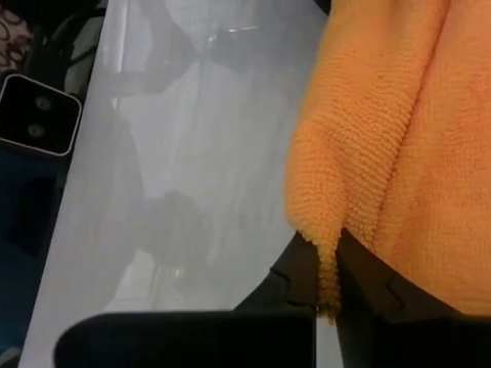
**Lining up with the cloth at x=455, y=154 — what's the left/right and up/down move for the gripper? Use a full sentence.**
The in-plane displacement between the gripper axis and the cloth at x=455, y=154 amounts to 0.04 metres right and 0.03 metres up.

